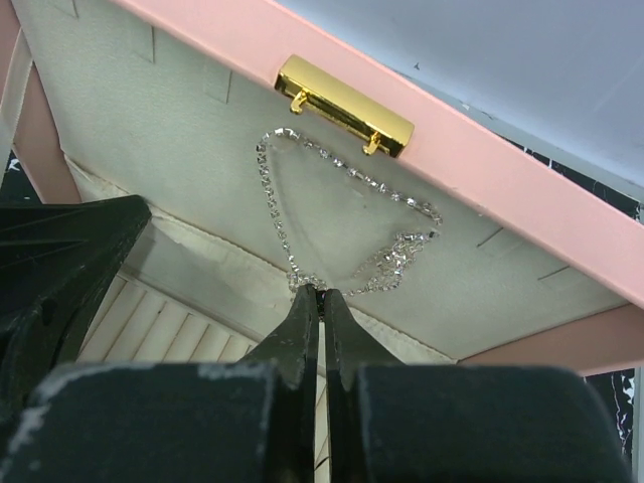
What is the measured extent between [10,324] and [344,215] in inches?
4.34

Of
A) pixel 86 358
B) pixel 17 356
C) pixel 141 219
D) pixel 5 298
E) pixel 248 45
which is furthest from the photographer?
pixel 86 358

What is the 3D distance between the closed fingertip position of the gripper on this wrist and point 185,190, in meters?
0.077

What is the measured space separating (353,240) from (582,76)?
359 millimetres

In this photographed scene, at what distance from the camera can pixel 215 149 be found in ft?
0.460

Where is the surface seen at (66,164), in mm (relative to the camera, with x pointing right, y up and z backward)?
(-128, 40, -193)

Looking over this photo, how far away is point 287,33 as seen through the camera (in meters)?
0.093

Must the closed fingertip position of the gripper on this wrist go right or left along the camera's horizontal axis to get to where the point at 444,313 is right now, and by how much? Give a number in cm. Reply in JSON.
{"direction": "right", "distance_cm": 5.5}

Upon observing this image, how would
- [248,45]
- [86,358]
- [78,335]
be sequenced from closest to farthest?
[248,45] → [78,335] → [86,358]

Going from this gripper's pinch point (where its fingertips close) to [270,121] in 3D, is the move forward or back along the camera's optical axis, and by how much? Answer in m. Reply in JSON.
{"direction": "back", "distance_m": 0.032}

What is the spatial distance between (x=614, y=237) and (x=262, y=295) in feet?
0.515

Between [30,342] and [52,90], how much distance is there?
9.6cm

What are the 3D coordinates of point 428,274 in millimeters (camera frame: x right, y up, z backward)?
(41, -11, -156)

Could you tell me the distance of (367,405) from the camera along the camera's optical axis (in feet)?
0.109

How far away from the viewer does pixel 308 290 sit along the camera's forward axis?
141 millimetres

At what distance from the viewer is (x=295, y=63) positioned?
0.278 feet

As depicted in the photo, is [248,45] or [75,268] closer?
[248,45]

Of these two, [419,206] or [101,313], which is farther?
[101,313]

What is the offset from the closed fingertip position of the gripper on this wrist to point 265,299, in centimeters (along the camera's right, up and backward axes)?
(-3.1, -1.0, -6.4)

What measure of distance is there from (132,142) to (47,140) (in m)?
0.048

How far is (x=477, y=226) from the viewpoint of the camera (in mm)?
123

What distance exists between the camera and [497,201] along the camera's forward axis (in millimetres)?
99

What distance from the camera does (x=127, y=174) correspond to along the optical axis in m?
0.180

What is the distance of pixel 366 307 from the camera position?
196 mm

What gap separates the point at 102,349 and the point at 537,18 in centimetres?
41.5

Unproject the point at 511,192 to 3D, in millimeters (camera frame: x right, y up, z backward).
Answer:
(48, 14, -101)
